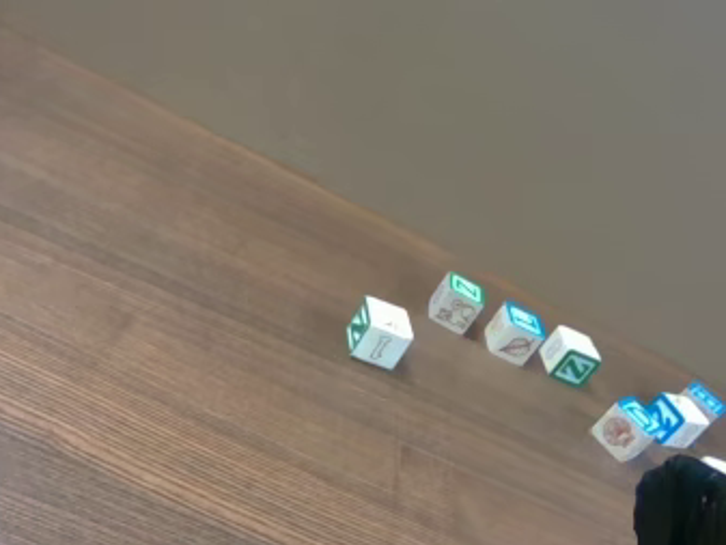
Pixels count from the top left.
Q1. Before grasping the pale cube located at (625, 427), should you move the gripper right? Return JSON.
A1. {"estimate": true}

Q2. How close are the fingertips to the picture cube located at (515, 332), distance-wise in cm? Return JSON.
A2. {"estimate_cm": 44.1}

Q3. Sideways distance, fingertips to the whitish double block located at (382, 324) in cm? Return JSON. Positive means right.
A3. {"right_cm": 3.8}

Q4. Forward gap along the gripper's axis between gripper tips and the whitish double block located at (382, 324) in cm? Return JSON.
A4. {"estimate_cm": 29.3}

